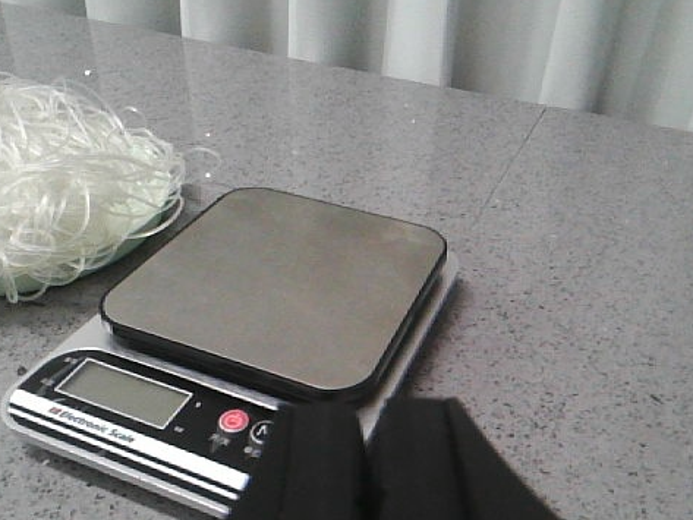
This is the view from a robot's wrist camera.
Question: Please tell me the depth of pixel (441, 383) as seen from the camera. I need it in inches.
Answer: 13.9 inches

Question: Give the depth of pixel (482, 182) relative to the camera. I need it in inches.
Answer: 21.1 inches

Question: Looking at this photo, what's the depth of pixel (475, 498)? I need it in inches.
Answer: 3.3 inches

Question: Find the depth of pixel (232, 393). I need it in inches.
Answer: 12.2 inches

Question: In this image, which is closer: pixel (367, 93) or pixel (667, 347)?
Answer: pixel (667, 347)

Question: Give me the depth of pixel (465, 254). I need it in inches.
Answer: 17.8 inches

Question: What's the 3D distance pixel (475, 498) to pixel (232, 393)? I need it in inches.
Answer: 9.3 inches

